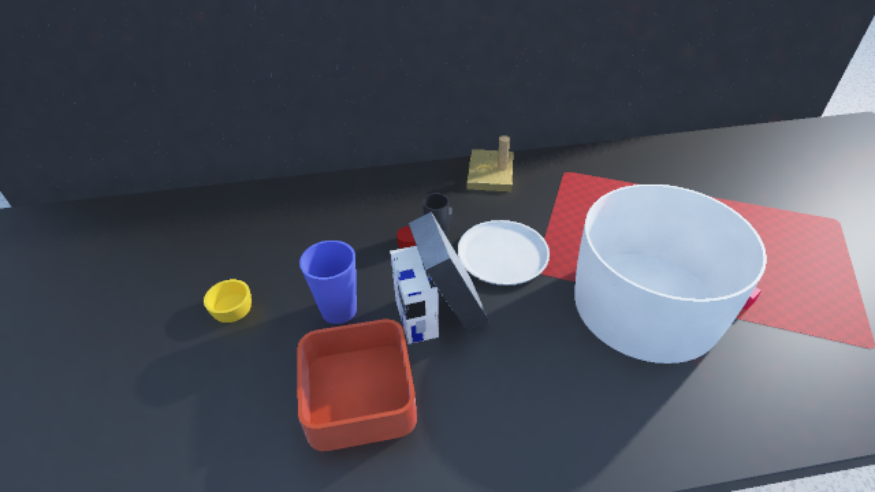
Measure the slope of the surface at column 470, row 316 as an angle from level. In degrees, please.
90
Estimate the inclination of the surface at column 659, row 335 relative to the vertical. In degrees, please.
3
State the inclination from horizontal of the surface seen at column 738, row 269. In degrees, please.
88
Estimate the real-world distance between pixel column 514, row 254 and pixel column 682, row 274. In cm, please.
24.2
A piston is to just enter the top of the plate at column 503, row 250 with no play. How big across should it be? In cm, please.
13.1
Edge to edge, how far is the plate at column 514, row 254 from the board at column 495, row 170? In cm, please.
9.0
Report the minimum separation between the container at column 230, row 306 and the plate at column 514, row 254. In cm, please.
30.0
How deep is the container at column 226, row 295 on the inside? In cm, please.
2.3
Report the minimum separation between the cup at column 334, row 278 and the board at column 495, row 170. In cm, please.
30.0
